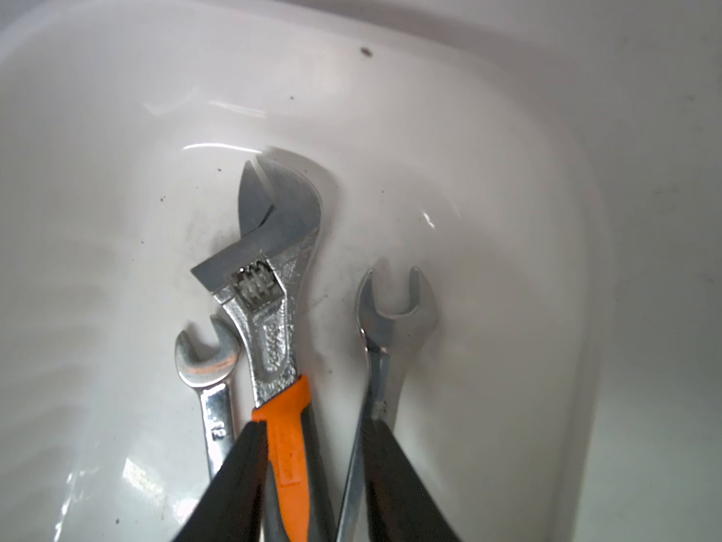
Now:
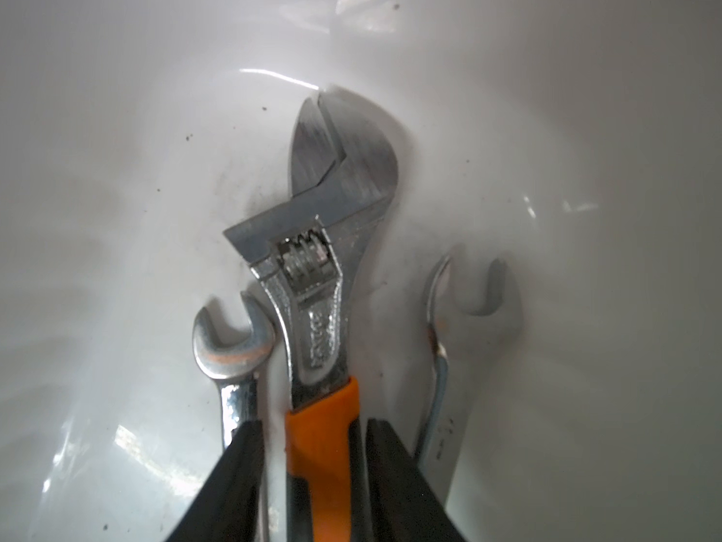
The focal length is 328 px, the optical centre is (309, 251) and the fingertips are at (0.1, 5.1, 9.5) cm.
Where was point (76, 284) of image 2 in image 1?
[81, 325]
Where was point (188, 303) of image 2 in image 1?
[169, 329]
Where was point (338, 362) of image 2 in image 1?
[289, 363]
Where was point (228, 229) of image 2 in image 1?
[195, 267]
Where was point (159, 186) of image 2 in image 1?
[142, 239]
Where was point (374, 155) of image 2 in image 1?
[304, 197]
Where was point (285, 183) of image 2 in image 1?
[237, 226]
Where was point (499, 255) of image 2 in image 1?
[416, 264]
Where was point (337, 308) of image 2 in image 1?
[284, 320]
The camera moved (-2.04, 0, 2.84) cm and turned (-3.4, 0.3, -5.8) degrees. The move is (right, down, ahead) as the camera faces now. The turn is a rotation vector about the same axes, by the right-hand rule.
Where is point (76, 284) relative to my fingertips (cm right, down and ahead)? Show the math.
Match in image 1: (81, 325)
Lens distortion: small
Without the rotation = (81, 325) rotated by (3.4, -0.3, 5.8) degrees = (75, 282)
Shift in y = 282 − 284 = -2 px, too small to triangulate
Estimated depth ≈ 10.6 cm
Right of the camera = (x − centre x) × depth ÷ focal length = (76 − 309) × 10.6 ÷ 328 = -7.5 cm
Down from the camera = (y − centre y) × depth ÷ focal length = (284 − 251) × 10.6 ÷ 328 = 1.1 cm
From the fingertips = (right, down, depth) − fingertips = (-7.5, 1.1, 10.6) − (0.1, 5.1, 9.5) = (-7.6, -4.0, 1.1) cm
Would closing now pinch that exact spot? no
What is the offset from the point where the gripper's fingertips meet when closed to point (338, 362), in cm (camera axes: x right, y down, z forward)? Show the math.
Match in image 1: (289, 363)
Lens distortion: small
Without the rotation = (289, 363) rotated by (3.4, -0.3, 5.8) degrees = (278, 339)
Shift in x = 278 − 338 = -60 px
Pixels from centre = 278 − 309 = -31 px
Depth = (focal length × move right − pixels from centre × move ahead) ÷ shift = (328 × (-2.04) − (-31) × 2.84) ÷ (-60) = (-669.12 − (-88.04)) ÷ (-60) = -581.08 ÷ (-60) = 9.7 cm
Right of the camera ≈ 0.9 cm
Down from the camera ≈ 3.1 cm
From the fingertips = (right, down, depth) − fingertips = (0.9, 3.1, 9.7) − (0.1, 5.1, 9.5) = (0.8, -2.0, 0.2) cm
Would closing now pinch that exact spot? maybe
